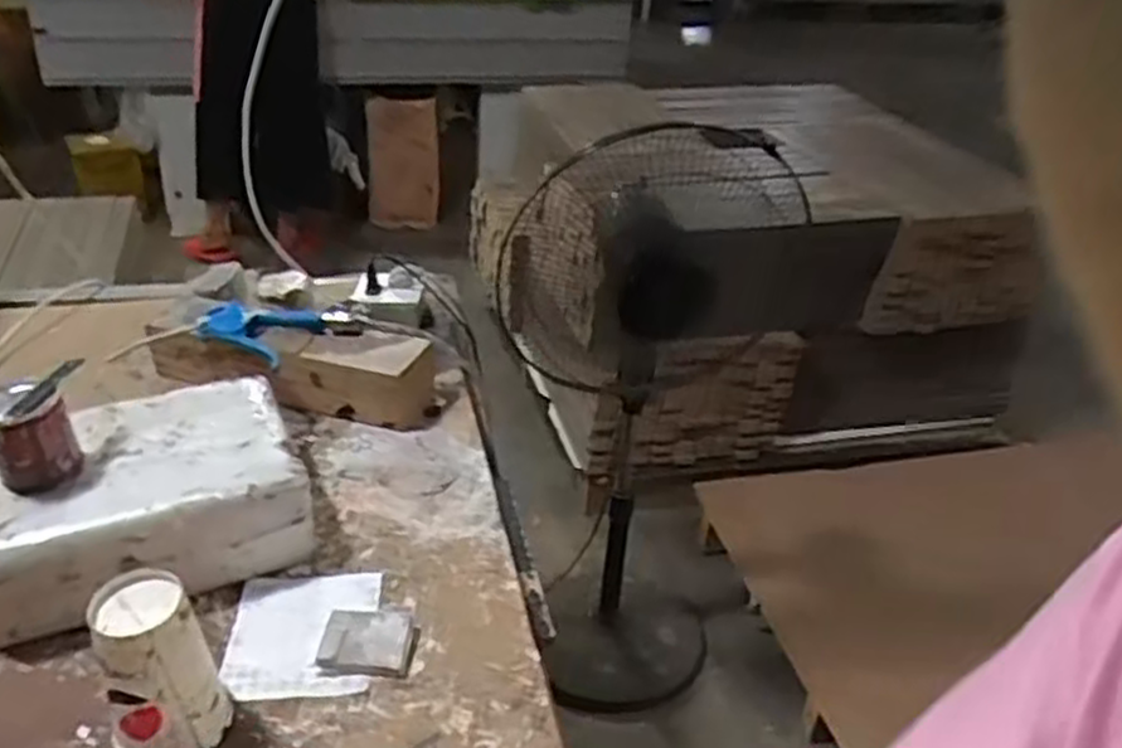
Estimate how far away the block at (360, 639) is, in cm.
74.9
